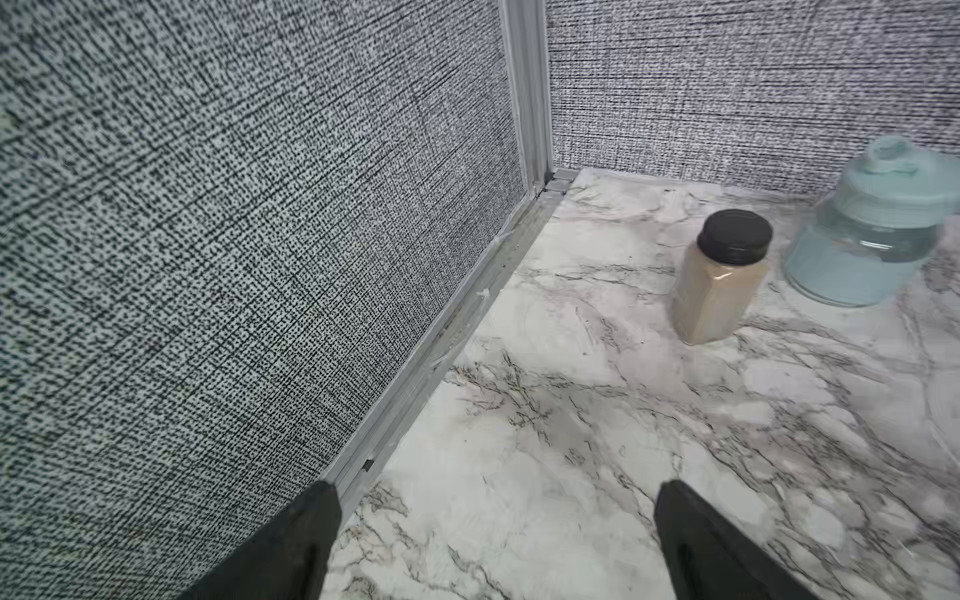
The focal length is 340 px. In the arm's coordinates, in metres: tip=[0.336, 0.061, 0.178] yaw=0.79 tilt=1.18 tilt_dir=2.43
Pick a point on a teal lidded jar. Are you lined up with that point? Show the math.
Teal lidded jar: at (873, 234)
Spot straight below the gripper: (532, 563)
Gap right in the image: about 0.269 m
Gap up in the image: about 0.173 m
Image right, in the arm's axes = (cos(yaw), sin(yaw)) = (cos(0.79), sin(0.79)) = (0.704, 0.710)
Image up, in the arm's axes = (-sin(yaw), cos(yaw)) = (-0.710, 0.704)
Move = gap right * image right + gap up * image up = 0.269 * (0.704, 0.710) + 0.173 * (-0.710, 0.704) = (0.067, 0.313) m
Target = tip + move = (0.336, 0.061) + (0.067, 0.313) = (0.403, 0.374) m
Length of the move = sqrt(0.067^2 + 0.313^2) = 0.320 m
Lined up (within 0.02 m)? 0.320 >= 0.02, so no
